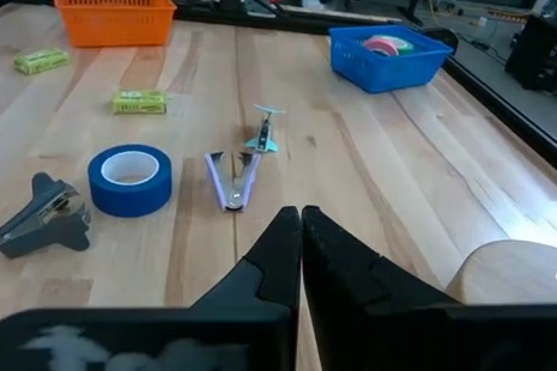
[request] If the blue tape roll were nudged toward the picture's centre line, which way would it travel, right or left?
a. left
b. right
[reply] b.
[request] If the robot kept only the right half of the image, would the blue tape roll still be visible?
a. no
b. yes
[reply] a.
